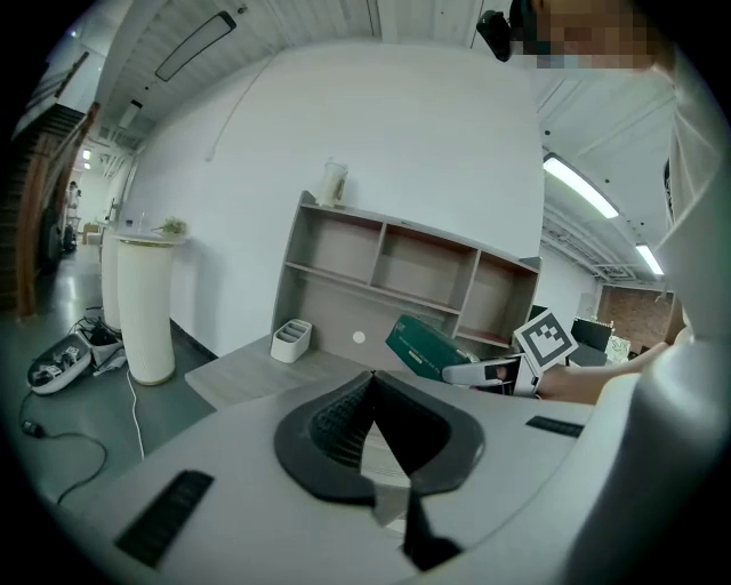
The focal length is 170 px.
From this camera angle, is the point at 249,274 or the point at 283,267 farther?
the point at 249,274

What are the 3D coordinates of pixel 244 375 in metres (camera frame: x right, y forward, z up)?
(-0.372, 0.431, -0.263)

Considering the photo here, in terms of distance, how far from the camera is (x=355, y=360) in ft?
2.325

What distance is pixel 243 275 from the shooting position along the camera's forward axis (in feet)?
2.523

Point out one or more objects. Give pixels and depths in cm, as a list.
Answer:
- pack [425,346]: 27.9 cm

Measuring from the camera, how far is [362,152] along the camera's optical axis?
638 mm

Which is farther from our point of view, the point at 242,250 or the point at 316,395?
the point at 242,250

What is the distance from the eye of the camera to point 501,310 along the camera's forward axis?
0.604 m

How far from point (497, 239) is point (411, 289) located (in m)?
0.418

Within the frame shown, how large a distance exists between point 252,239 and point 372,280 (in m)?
0.649

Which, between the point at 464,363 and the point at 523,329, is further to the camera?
the point at 464,363

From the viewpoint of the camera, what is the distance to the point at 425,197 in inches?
24.38

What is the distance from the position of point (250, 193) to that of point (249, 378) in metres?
0.870

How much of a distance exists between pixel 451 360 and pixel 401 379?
191 millimetres

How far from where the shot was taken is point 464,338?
626 mm

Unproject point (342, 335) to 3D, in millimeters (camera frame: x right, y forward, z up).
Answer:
(-104, 710, -194)

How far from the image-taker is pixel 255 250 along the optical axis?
2.454 feet

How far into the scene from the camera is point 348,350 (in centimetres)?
71.1
